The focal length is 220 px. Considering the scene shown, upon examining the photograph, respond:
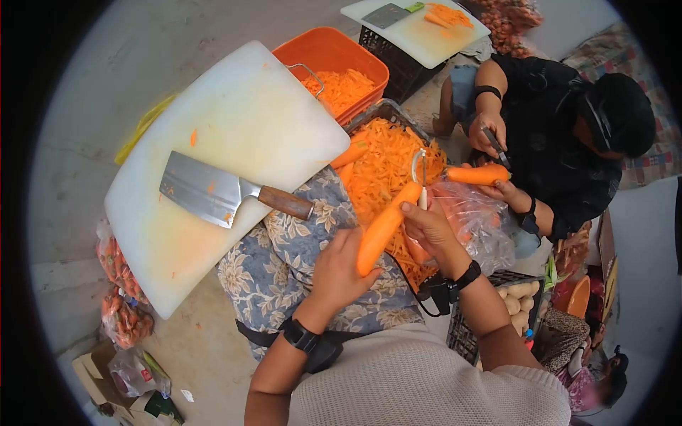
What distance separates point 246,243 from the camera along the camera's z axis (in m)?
0.348

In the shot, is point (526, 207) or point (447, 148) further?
point (447, 148)

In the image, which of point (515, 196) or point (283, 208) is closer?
point (283, 208)

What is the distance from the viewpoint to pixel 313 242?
366 millimetres

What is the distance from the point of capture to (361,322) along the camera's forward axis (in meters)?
0.348

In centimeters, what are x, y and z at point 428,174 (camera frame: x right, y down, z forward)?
(17.8, -13.3, 53.8)

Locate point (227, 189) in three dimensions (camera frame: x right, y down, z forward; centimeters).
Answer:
(-22.0, -5.9, 31.2)

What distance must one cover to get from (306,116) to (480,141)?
32.9 centimetres

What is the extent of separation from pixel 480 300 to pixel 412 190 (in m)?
0.214

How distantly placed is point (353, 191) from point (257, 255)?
0.315m

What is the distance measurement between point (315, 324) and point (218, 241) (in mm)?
210

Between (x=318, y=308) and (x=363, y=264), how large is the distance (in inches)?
3.78

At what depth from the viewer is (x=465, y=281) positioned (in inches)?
12.54

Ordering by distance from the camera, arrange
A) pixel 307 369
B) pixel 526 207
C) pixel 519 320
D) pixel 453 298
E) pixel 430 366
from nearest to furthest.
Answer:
1. pixel 430 366
2. pixel 307 369
3. pixel 453 298
4. pixel 526 207
5. pixel 519 320

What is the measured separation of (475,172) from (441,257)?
8.05 inches

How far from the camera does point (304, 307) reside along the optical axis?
1.012 ft

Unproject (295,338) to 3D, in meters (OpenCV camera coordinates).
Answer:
(-0.098, 0.168, 0.285)

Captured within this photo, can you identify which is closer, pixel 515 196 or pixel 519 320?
pixel 515 196

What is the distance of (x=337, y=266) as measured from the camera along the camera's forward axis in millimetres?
306

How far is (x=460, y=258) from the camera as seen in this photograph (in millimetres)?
323

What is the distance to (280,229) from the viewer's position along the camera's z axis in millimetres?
364

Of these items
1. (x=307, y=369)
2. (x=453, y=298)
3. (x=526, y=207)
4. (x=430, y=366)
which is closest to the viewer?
(x=430, y=366)

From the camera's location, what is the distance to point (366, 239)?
326 millimetres
